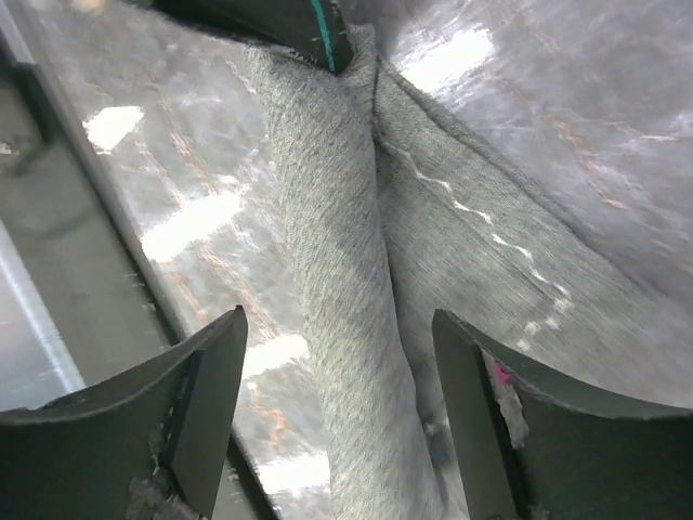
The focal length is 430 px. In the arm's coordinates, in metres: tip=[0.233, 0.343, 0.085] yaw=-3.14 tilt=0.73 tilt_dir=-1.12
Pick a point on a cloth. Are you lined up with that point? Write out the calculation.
Cloth: pixel (409, 221)
Spot straight below the gripper: (369, 291)
Offset right in the image ≈ 0.009 m
Offset up in the image ≈ 0.026 m
Image right, in the arm's axes = (cos(yaw), sin(yaw)) = (cos(-3.14), sin(-3.14)) = (-1.000, -0.002)
Image up, in the arm's axes = (-sin(yaw), cos(yaw)) = (0.002, -1.000)
Move = offset right × image right + offset up × image up = 0.009 × (-1.000, -0.002) + 0.026 × (0.002, -1.000) = (-0.009, -0.026) m
Goal = tip + move = (0.233, 0.343) + (-0.009, -0.026) = (0.224, 0.317) m
Length of the move = √((-0.009)² + (-0.026)²) = 0.028 m
Lined up (within 0.02 m)? 0.028 ≥ 0.02, so no
